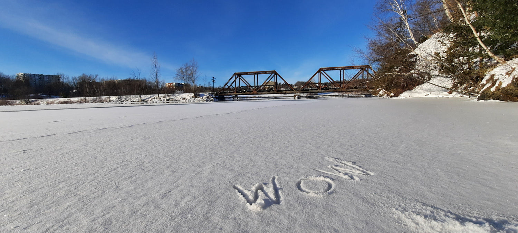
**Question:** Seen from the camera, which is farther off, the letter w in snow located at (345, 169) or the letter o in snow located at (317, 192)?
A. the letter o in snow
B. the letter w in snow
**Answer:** B

